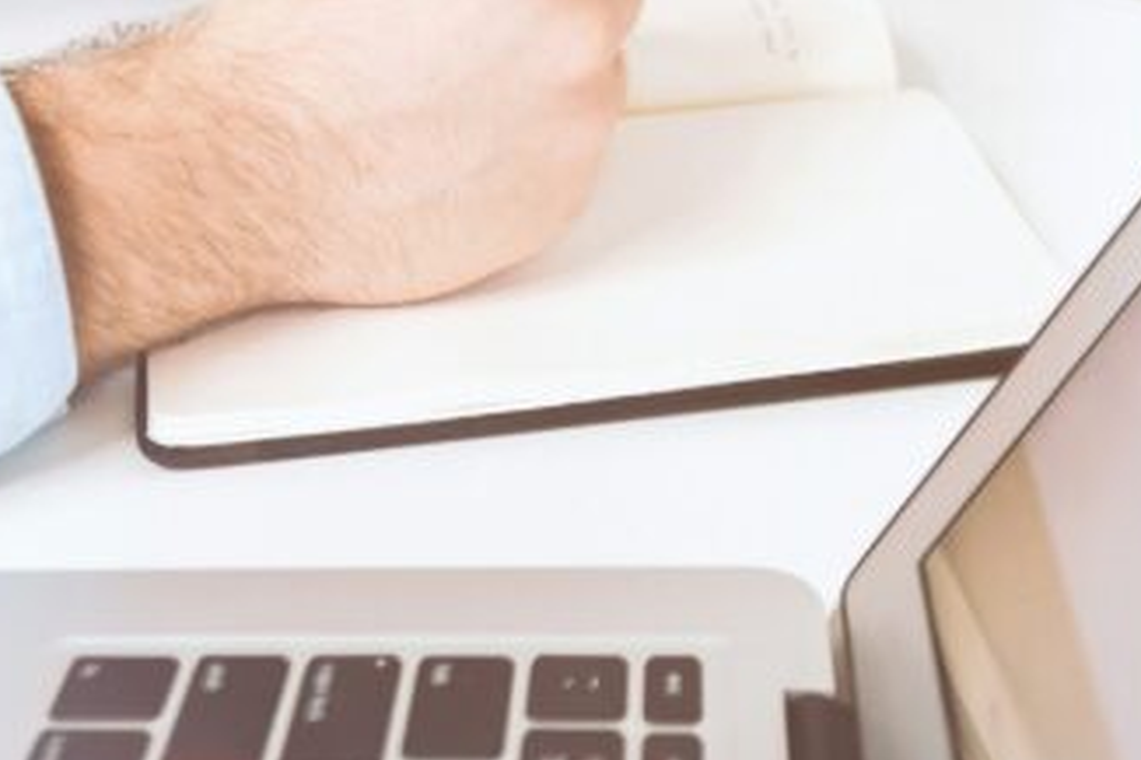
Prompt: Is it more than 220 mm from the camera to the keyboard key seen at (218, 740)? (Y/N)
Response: Y.

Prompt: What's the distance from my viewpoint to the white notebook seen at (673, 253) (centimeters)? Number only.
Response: 56

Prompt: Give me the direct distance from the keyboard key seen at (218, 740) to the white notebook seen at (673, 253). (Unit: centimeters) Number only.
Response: 18

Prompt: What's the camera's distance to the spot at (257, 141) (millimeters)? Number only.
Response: 541

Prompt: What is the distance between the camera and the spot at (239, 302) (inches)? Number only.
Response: 21

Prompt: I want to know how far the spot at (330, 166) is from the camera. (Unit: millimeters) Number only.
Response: 538

